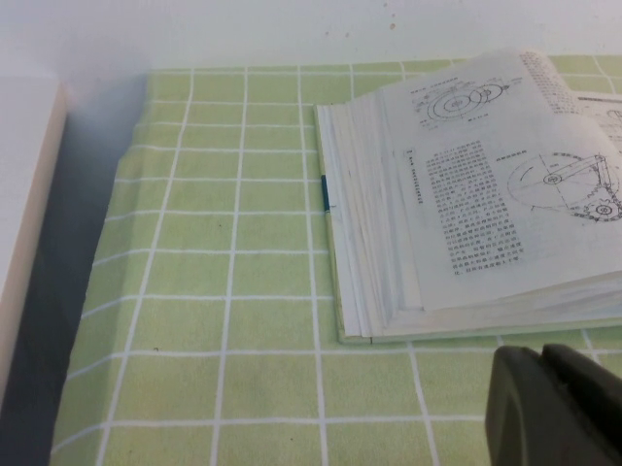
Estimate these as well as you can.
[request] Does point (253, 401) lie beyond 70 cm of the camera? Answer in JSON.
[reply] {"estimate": false}
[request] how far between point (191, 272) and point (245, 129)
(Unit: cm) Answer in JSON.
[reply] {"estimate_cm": 17.8}
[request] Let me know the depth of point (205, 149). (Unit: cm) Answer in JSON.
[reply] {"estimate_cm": 47.8}
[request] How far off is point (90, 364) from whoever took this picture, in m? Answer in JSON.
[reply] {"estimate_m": 0.326}
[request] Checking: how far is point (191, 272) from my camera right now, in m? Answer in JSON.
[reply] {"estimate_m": 0.372}
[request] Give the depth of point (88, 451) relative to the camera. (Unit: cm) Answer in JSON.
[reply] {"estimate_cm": 28.3}
